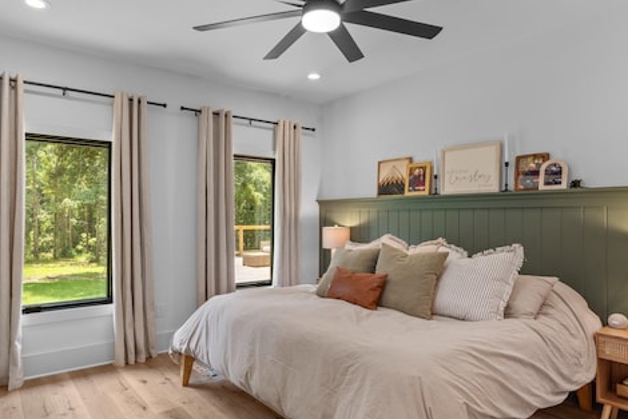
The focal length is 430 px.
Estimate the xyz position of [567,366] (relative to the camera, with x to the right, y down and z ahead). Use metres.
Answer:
(1.48, 0.93, 2.60)

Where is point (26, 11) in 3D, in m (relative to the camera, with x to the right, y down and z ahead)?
(-1.98, -1.36, 2.86)

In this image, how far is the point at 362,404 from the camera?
1816 millimetres

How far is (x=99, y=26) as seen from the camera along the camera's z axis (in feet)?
10.2

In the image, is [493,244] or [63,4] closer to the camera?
[63,4]

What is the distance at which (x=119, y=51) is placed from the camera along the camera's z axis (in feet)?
11.7

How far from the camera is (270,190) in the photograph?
4.89 metres

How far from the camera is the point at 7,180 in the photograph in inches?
121

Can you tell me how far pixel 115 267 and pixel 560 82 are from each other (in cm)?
380

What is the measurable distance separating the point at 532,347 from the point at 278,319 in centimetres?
142

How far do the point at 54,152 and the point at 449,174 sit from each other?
3.44m

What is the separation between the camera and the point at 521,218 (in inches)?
135

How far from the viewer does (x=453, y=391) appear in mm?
1852

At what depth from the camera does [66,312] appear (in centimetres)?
347

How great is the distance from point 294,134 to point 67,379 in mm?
3261

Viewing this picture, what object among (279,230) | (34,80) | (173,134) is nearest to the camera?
(34,80)

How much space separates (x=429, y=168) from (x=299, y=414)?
2.66m

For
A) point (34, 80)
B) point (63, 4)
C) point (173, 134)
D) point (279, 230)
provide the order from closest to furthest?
point (63, 4) < point (34, 80) < point (173, 134) < point (279, 230)

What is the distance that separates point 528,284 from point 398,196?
5.17 feet

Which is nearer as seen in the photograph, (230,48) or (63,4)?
(63,4)

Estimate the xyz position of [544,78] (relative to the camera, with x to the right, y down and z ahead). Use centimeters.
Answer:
(172, -98, 338)

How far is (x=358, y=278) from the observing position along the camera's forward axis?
3116mm

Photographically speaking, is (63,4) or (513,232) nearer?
(63,4)
